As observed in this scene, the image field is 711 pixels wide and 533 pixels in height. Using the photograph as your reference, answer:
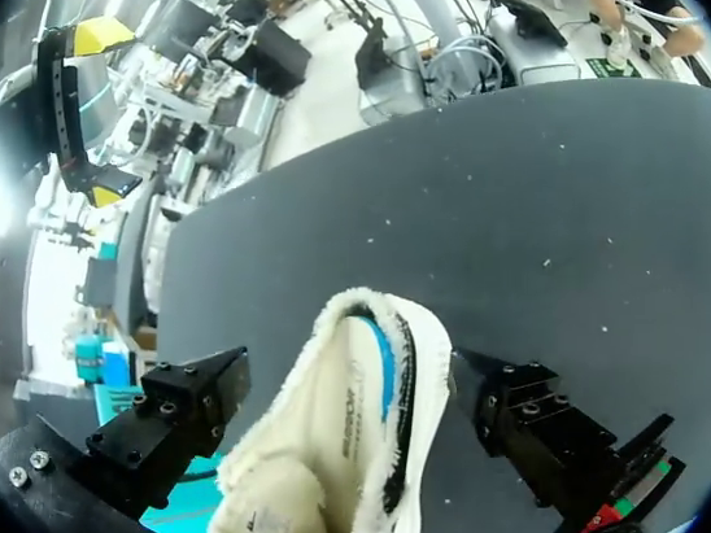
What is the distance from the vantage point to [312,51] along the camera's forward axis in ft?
6.119

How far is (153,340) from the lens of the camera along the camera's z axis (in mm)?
981

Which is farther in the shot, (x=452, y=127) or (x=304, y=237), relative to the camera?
(x=304, y=237)

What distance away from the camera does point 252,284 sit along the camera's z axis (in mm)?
275

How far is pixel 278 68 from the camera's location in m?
1.580

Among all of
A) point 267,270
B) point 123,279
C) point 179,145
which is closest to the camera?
point 267,270

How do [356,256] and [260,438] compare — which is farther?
[356,256]

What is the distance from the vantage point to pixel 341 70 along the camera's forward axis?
1527 millimetres

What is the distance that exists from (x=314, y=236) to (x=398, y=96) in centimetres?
78.0

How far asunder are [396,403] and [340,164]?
198 mm

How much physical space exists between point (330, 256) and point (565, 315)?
17.2cm

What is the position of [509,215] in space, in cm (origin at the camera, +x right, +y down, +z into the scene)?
(9.2, -3.0, 14.4)

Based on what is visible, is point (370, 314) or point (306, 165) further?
point (306, 165)

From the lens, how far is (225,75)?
273.0 centimetres

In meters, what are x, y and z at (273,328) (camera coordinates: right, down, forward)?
(-0.077, 0.058, 0.244)

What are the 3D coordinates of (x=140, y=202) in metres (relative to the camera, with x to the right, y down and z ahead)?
(-1.093, -0.318, 1.052)

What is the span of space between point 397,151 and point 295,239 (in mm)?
120

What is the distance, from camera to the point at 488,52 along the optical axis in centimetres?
64.6

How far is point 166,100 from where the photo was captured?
133.2cm

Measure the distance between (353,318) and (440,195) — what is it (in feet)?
0.324

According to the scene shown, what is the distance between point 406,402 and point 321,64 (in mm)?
2301

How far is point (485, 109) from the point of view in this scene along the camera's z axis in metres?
0.160

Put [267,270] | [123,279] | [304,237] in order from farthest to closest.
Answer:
[123,279]
[267,270]
[304,237]
